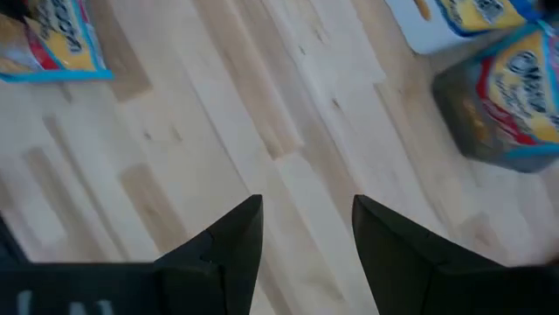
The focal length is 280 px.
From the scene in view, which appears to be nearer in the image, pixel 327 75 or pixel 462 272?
pixel 462 272

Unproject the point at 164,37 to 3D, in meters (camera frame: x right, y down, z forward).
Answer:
(-0.139, -0.146, 0.336)

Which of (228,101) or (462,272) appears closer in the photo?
(462,272)

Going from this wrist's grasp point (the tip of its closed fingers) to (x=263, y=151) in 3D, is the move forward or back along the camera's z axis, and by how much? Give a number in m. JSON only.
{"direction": "forward", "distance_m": 0.241}

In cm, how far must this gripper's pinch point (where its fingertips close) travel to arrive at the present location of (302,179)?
24.7

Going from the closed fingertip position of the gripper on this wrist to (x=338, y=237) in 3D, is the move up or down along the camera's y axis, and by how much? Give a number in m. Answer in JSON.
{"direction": "down", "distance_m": 0.082}

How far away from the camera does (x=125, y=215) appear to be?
0.345 metres

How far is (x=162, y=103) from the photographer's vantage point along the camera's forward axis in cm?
34.0

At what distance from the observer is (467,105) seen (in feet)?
1.000

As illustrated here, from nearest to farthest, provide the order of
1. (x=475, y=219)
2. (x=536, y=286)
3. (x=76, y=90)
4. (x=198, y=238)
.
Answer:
(x=536, y=286) < (x=198, y=238) < (x=76, y=90) < (x=475, y=219)

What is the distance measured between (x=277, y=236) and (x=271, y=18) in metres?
0.269

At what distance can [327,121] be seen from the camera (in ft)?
1.158

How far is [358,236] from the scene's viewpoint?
9.8 centimetres

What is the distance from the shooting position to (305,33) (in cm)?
34.6

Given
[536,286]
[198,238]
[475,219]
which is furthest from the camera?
[475,219]

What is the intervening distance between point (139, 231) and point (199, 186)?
0.093m

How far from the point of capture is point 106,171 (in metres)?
0.341

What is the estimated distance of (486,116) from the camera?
0.299 m

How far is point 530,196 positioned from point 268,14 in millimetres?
417

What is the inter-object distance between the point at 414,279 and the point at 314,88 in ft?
1.011

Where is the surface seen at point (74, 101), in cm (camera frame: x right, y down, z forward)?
(-24.7, -7.0, 33.4)

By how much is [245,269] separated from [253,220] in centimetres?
1.4

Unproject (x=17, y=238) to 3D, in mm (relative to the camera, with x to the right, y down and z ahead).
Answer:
(-318, 96, 337)

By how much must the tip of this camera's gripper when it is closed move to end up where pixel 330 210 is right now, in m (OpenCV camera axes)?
(0.053, 0.046, 0.250)

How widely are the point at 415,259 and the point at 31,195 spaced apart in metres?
0.430

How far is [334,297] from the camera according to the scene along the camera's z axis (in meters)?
0.365
